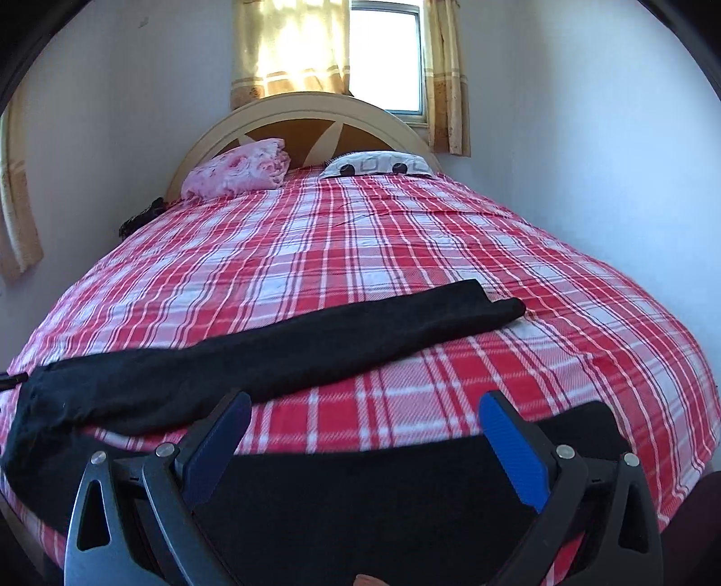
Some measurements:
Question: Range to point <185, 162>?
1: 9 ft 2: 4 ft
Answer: 2

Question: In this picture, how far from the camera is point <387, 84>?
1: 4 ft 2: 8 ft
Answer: 1

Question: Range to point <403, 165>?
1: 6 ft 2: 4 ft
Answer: 2

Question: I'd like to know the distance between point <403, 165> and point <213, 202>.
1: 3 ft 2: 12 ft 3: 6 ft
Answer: 1

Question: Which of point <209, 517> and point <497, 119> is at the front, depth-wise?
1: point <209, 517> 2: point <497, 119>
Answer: 1

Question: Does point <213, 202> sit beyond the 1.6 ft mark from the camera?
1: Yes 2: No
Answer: 1

